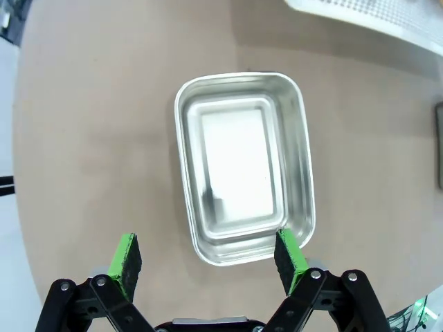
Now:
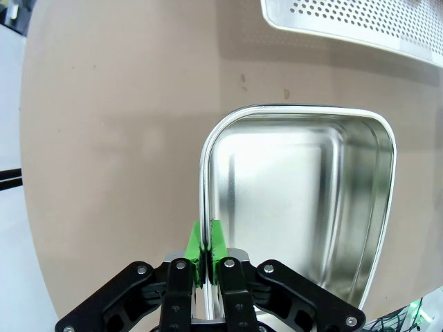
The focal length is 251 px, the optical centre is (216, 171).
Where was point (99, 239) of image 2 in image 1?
[97, 246]
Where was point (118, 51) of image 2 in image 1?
[119, 45]
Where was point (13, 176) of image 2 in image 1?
[4, 184]
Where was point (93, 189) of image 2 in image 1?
[91, 190]
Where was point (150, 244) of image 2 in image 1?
[154, 249]
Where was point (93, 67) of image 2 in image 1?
[91, 61]
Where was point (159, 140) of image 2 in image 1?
[163, 136]
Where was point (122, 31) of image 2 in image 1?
[123, 24]
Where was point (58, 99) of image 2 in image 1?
[54, 95]
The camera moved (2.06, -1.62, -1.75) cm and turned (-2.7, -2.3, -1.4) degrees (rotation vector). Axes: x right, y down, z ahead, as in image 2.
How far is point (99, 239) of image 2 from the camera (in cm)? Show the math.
Same point in image 1: (97, 246)
Lens distortion: too large to triangulate
Depth by eye ~ 30.5 cm
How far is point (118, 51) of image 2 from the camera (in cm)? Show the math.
Same point in image 1: (119, 45)
Lens distortion: too large to triangulate
Depth by eye ~ 27.7 cm
